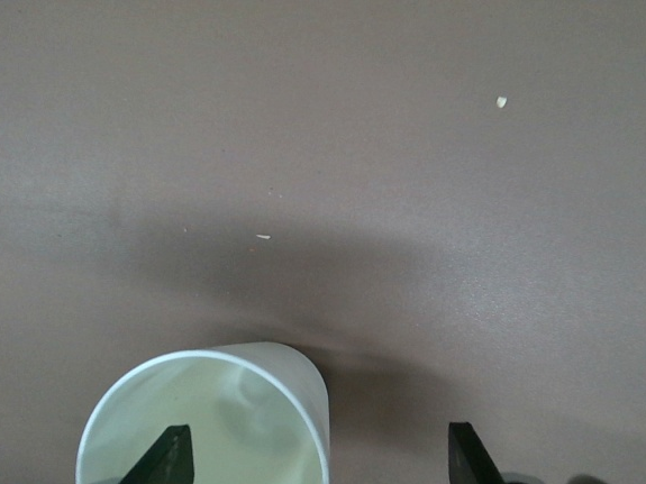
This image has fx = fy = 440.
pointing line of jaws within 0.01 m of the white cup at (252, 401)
No
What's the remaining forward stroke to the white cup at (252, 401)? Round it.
About 4 cm, forward only.
